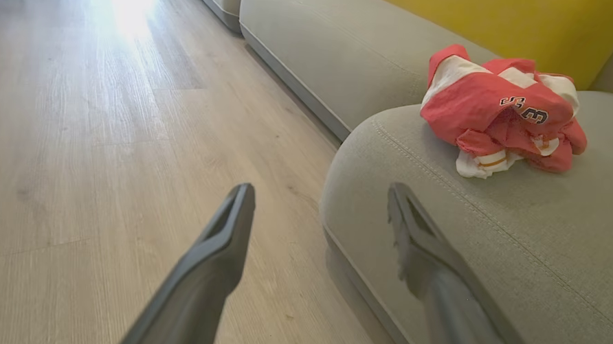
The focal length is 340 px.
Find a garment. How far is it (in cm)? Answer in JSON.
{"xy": [501, 107], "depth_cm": 36.2}
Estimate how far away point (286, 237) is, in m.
0.741
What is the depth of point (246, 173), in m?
0.885
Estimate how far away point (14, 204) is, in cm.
65.1
